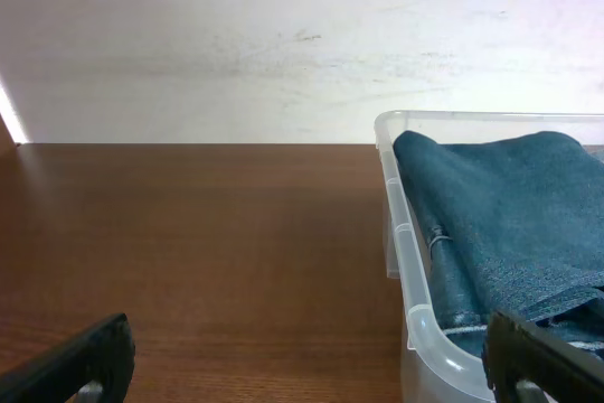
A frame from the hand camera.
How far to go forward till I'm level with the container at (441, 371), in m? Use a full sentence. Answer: The along-axis distance from the fingertips to the container at (441, 371) works out to 0.019 m.
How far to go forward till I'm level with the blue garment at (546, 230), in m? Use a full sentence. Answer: The along-axis distance from the fingertips to the blue garment at (546, 230) works out to 0.122 m.
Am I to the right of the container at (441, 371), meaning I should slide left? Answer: No.
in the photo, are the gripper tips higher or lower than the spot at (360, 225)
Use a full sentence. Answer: The gripper tips are lower in the photo.
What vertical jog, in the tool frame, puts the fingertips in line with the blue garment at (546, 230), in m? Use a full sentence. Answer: The TCP, moving up or down in the tool frame to center on the blue garment at (546, 230), needs to go 0.041 m down.
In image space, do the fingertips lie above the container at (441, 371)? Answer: Yes.
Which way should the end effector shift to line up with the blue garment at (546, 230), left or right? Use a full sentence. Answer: Relative to the end effector, the blue garment at (546, 230) falls on the right.
